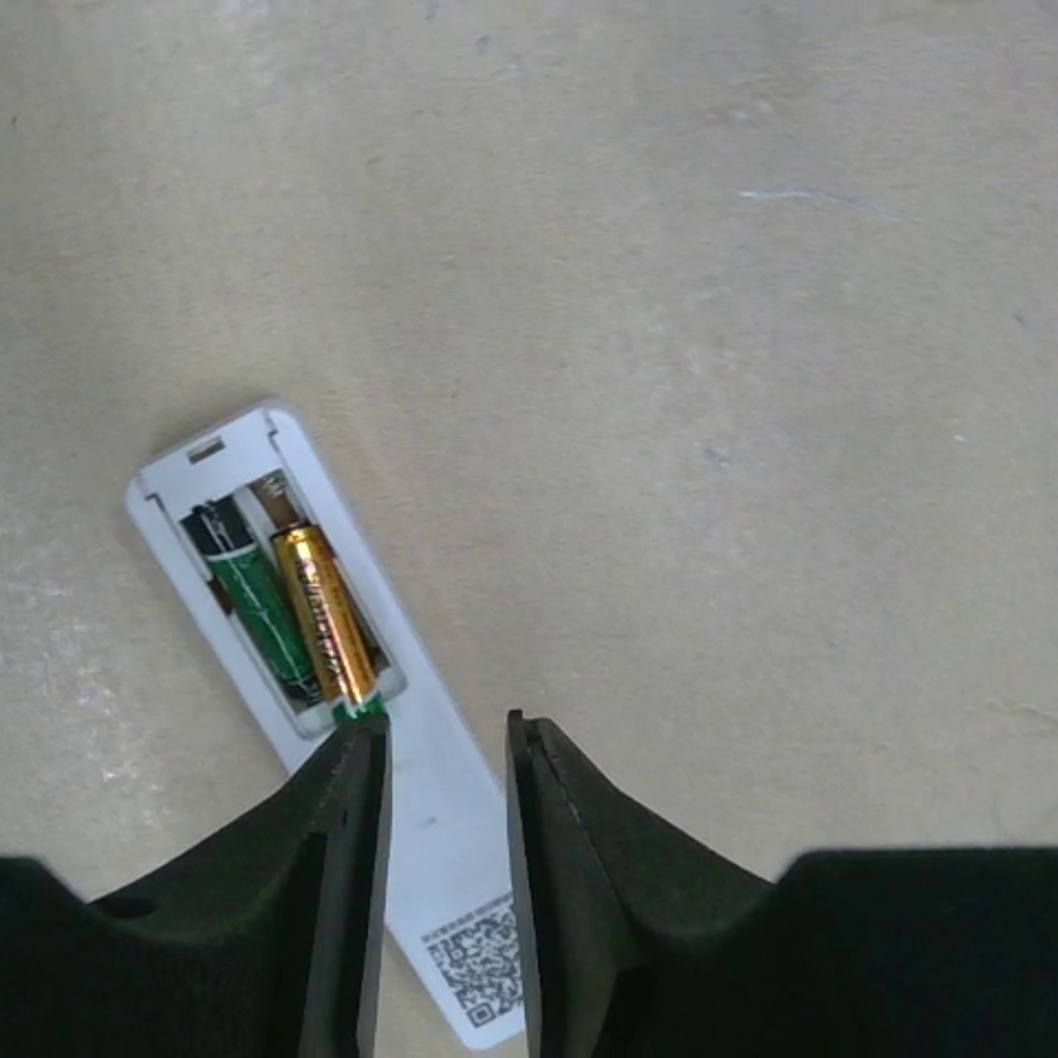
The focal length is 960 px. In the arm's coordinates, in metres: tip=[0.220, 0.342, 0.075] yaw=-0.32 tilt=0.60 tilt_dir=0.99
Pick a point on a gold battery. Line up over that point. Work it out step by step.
Gold battery: pixel (318, 594)
Spot straight below the gripper: (414, 627)
Offset right in the image ≈ -0.018 m
Offset up in the image ≈ 0.008 m
Image right, in the arm's axes = (cos(yaw), sin(yaw)) = (cos(-0.32), sin(-0.32)) = (0.949, -0.315)
Image up, in the arm's axes = (-sin(yaw), cos(yaw)) = (0.315, 0.949)
Move = offset right × image right + offset up × image up = -0.018 × (0.949, -0.315) + 0.008 × (0.315, 0.949) = (-0.015, 0.013) m
Goal = tip + move = (0.220, 0.342) + (-0.015, 0.013) = (0.205, 0.355) m
Distance to move = √((-0.015)² + 0.013²) = 0.01985 m
Already lined up (within 0.02 m)? 0.01985 < 0.02, so yes
